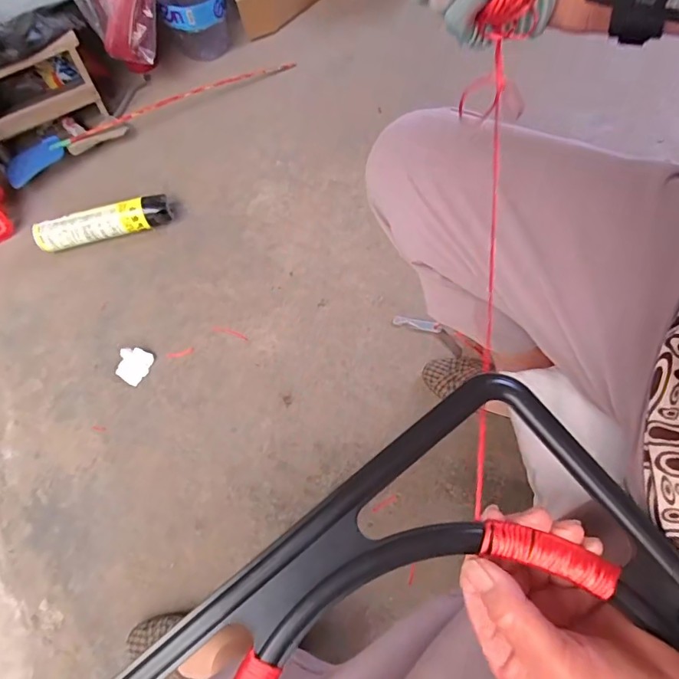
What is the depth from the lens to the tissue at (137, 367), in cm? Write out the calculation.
Edges: (141, 348), (124, 382)
Actual size across the view: about 7.1 cm
Apparent size = sqrt((141 - 124)^2 + (382 - 348)^2) = 38 px
Focal length: about 470 px
Depth = focal length * actual size / apparent size = 470 * 7.1 / 38 = 87.8 cm
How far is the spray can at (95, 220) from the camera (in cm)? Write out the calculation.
Edges: (33, 239), (174, 205)
Actual size across the view: about 30.0 cm
Apparent size = sqrt((174 - 33)^2 + (239 - 205)^2) = 145 px
Depth = focal length * actual size / apparent size = 470 * 30.0 / 145 = 97.2 cm
